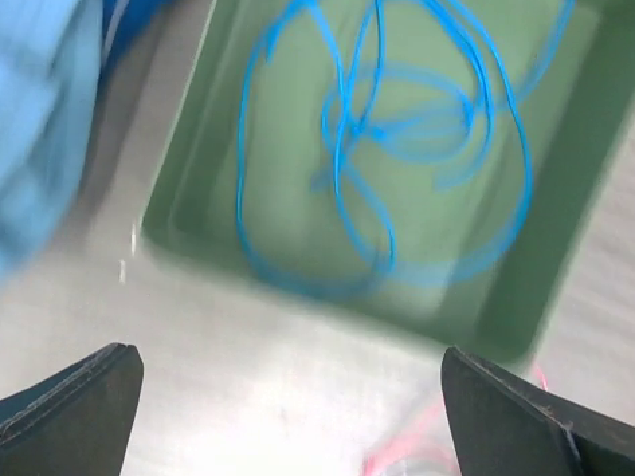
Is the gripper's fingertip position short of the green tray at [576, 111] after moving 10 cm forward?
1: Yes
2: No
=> 1
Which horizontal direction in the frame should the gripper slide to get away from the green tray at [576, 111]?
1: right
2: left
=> 2
